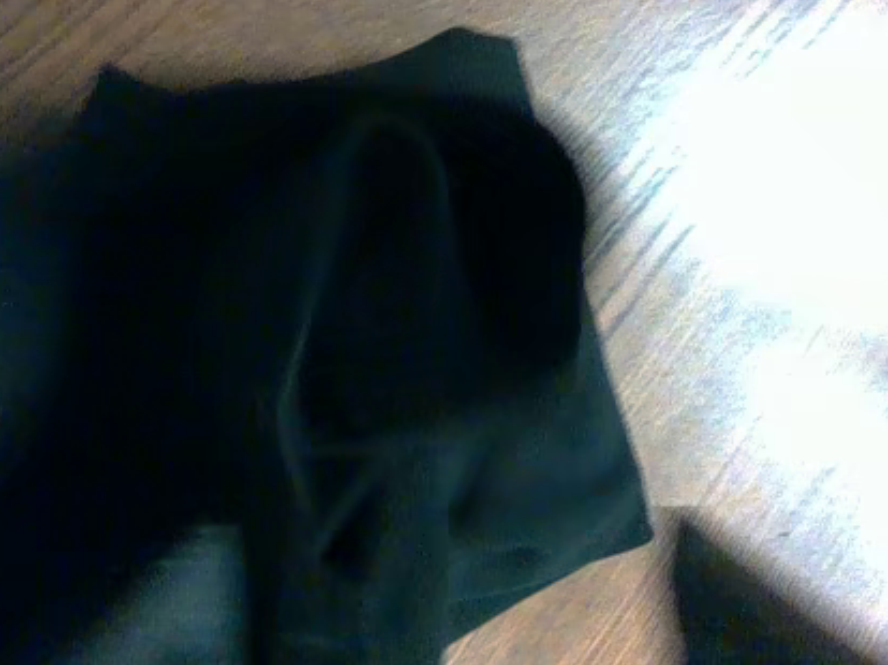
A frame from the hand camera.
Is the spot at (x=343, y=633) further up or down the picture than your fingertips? down
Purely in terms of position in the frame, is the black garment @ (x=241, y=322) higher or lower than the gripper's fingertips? higher
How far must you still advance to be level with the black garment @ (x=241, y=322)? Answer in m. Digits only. 0.099
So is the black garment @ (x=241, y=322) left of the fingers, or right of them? left
